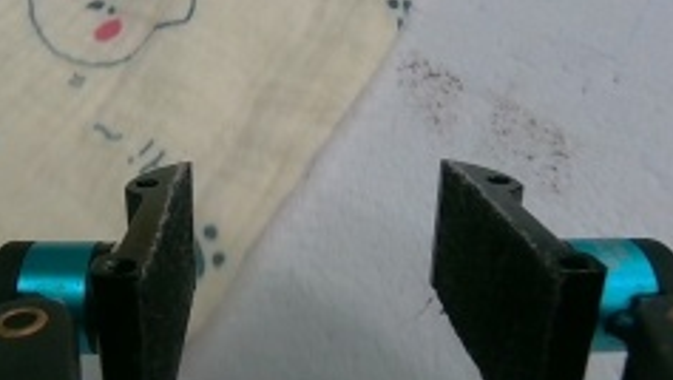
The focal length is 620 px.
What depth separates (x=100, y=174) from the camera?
0.140 m

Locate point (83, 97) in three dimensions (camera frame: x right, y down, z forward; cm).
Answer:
(-6.5, -2.4, 15.2)

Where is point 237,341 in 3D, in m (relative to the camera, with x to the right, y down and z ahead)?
(-0.020, 0.031, 0.122)

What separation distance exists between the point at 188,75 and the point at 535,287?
112 mm

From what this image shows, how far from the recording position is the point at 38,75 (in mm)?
154

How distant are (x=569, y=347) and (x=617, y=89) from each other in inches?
4.75

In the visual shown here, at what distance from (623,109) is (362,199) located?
7.7 cm

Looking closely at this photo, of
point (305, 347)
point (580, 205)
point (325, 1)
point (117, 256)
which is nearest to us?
point (117, 256)

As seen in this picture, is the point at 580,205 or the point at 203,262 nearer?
the point at 203,262

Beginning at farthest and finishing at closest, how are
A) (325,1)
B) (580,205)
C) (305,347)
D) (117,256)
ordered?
(325,1), (580,205), (305,347), (117,256)

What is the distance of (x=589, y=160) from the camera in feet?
0.526

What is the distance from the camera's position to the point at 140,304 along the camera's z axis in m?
0.068

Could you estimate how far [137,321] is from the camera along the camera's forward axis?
68 millimetres

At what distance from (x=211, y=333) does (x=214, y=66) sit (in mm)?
74

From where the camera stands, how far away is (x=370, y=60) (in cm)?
17.1

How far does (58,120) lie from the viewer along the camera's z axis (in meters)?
0.146

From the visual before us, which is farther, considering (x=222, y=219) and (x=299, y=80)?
(x=299, y=80)

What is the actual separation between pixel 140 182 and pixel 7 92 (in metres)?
0.081

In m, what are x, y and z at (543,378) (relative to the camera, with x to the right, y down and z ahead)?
(0.024, 0.022, 0.076)

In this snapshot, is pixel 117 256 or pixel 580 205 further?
pixel 580 205

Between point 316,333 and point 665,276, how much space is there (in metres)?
0.065

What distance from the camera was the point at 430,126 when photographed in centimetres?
16.0

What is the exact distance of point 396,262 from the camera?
0.137 metres
